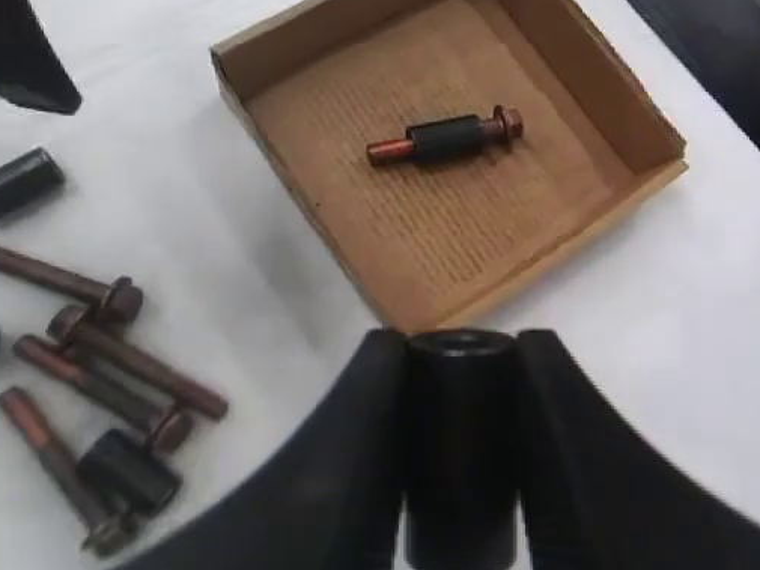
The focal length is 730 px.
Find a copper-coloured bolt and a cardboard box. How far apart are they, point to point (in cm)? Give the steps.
Copper-coloured bolt: at (71, 328), depth ≈ 28.4 cm
Cardboard box: at (458, 27), depth ≈ 37.7 cm
Gap across the image ≈ 19.9 cm
Depth gap = 37.7 − 28.4 = 9.3 cm
Distance = √(gap across the image² + depth gap²) = √(19.9² + 9.3²) = 22.0 cm
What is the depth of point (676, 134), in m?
0.335
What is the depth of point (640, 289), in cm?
35.2
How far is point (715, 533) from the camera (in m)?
0.066
